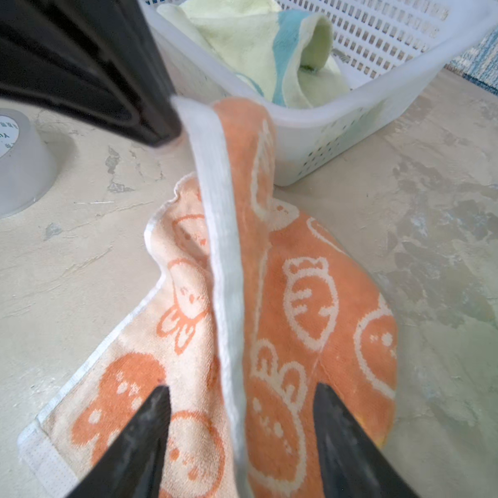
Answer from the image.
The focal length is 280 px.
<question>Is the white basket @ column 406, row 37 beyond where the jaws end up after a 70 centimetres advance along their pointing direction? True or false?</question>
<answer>False.</answer>
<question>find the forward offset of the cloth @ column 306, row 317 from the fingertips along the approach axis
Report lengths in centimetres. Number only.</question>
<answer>7.9</answer>
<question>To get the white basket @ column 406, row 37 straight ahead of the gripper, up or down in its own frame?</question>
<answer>up</answer>
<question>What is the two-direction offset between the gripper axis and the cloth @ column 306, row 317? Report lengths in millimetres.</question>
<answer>43 right and 32 down</answer>
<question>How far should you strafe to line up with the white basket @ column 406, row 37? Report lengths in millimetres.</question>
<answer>182 right</answer>
